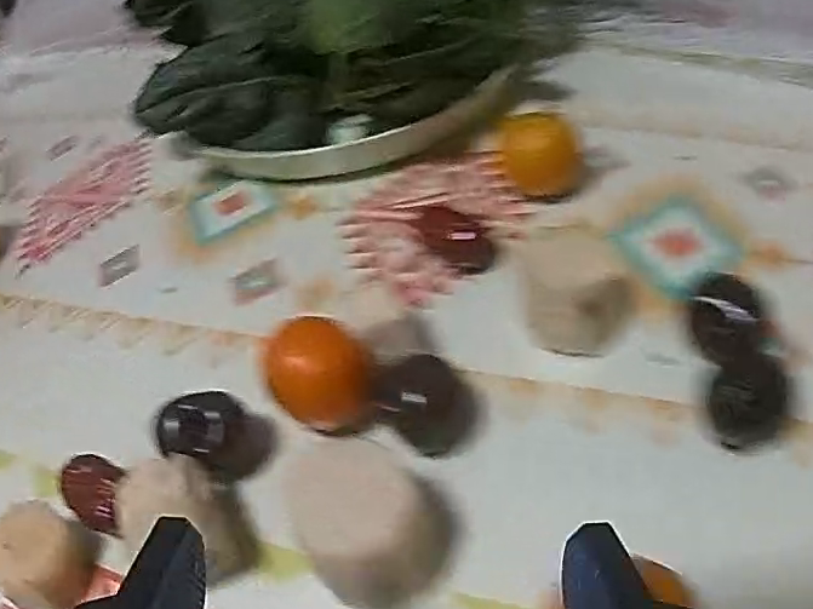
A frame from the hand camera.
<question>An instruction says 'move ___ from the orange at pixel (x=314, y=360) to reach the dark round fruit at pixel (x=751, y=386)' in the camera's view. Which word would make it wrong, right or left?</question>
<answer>Left.</answer>
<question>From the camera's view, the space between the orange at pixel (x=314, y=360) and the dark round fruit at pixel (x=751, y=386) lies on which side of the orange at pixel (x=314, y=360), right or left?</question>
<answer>Right.</answer>
